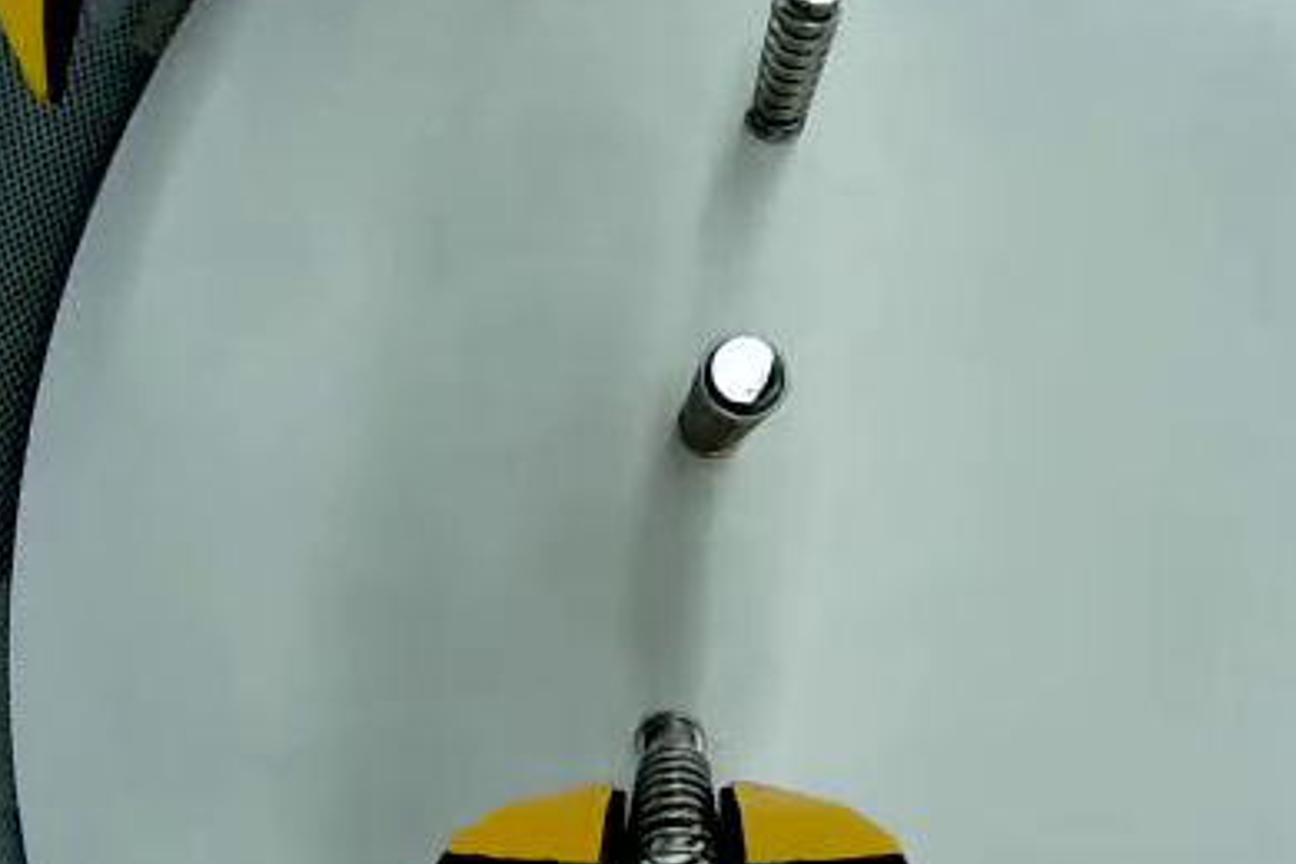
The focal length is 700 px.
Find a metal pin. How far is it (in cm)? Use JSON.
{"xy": [742, 377], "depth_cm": 11.4}
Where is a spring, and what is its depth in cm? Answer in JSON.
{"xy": [809, 1], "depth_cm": 12.3}
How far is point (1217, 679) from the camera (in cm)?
17.0
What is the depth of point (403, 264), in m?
0.172
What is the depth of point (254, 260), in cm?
17.0
